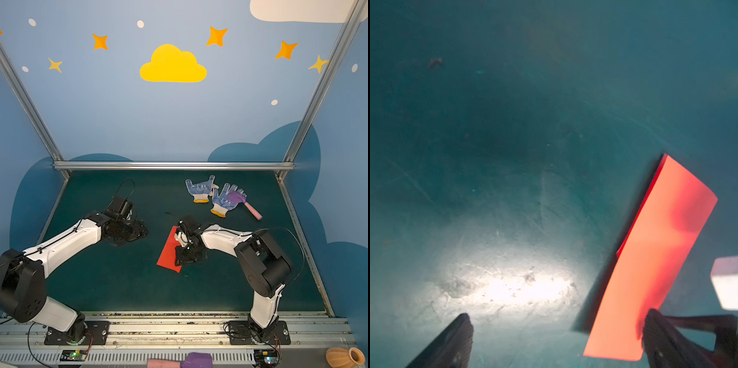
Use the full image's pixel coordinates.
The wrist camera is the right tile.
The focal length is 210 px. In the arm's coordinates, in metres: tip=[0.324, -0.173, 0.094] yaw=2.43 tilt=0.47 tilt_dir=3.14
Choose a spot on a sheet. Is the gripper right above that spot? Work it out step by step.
Sheet: at (657, 255)
Where the gripper would land: (518, 243)
Error right in the picture ~ 0.154 m
Error up in the picture ~ -0.035 m
Picture right, in the arm's axes = (cos(yaw), sin(yaw)) = (cos(2.43), sin(2.43)) = (-0.757, 0.653)
Picture up, in the arm's axes = (-sin(yaw), cos(yaw)) = (-0.653, -0.757)
Move = error right * picture right + error up * picture up = 0.154 * (-0.757, 0.653) + (-0.035) * (-0.653, -0.757) = (-0.094, 0.127) m
New position = tip + move = (0.324, -0.173) + (-0.094, 0.127) = (0.230, -0.046) m
Length of the move = sqrt((-0.094)**2 + 0.127**2) = 0.158 m
Lined up (within 0.02 m)? 0.158 >= 0.02, so no
